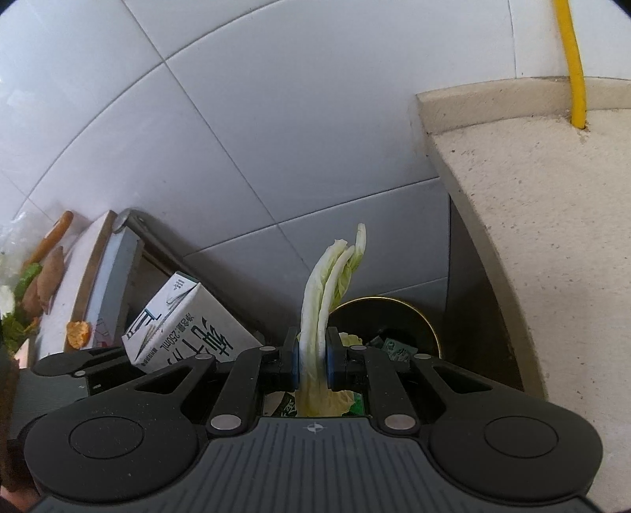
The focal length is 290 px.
- Estimate depth: pixel (532, 203). [centimeters] Just the number.
= 18.1
- Estimate depth: pixel (82, 338). [centimeters] Just the number.
= 22.1
- Estimate depth: pixel (294, 144). [centimeters] Just the number.
= 29.0
- Estimate depth: pixel (317, 56). [centimeters] Just the number.
= 21.3
